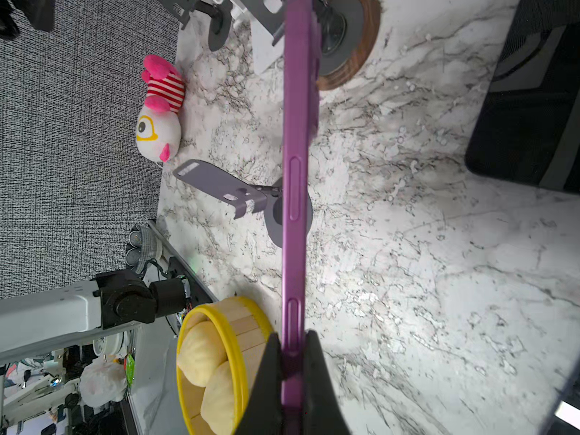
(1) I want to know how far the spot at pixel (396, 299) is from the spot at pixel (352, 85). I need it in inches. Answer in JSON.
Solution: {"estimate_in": 7.6}
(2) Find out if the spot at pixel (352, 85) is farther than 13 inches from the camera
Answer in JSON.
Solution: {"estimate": false}
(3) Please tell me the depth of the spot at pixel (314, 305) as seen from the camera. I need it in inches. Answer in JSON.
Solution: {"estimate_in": 10.7}
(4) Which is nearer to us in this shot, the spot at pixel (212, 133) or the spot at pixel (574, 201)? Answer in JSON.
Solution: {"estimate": "spot at pixel (574, 201)"}
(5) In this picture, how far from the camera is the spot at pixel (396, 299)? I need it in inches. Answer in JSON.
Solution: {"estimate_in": 8.2}
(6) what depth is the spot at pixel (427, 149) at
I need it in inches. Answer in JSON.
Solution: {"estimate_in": 7.5}
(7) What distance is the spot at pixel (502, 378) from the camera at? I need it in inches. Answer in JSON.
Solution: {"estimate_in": 6.4}
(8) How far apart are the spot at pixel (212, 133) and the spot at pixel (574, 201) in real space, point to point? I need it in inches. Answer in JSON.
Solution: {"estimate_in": 17.7}
